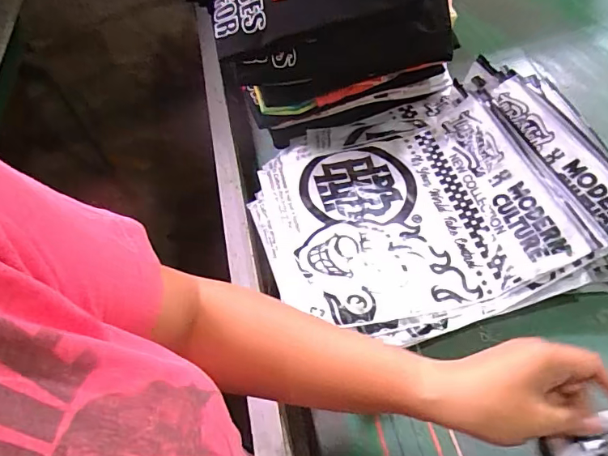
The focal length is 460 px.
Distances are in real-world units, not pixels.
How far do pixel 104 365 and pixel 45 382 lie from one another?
26 mm

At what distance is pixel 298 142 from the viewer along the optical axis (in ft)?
2.177

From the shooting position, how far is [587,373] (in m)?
0.328

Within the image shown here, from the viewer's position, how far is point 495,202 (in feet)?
1.741

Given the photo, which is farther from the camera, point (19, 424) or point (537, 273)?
point (537, 273)

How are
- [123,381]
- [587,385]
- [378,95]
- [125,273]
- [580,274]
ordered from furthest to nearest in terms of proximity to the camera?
1. [378,95]
2. [580,274]
3. [587,385]
4. [125,273]
5. [123,381]

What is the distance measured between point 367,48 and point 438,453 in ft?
1.526

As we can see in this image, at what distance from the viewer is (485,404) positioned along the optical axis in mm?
310

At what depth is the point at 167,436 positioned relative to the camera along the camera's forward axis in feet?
0.746

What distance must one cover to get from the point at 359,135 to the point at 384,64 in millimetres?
101

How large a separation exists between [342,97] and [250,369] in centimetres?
41.5

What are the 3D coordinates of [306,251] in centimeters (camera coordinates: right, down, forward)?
(0.3, 2.5, 50.9)

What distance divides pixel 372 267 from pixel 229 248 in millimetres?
194

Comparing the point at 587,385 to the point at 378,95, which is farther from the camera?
the point at 378,95

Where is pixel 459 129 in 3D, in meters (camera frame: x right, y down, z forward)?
(0.203, -0.129, 0.594)

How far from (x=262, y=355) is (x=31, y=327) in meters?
0.190

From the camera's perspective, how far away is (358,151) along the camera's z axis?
61.7 cm

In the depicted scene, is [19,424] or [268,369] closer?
[19,424]

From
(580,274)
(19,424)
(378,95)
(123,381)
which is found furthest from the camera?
(378,95)

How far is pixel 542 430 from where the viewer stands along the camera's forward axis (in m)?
0.313

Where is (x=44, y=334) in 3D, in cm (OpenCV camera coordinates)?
(-10.7, 4.4, 19.4)

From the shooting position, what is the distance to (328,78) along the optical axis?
1.991 feet

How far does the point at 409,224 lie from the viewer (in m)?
0.545
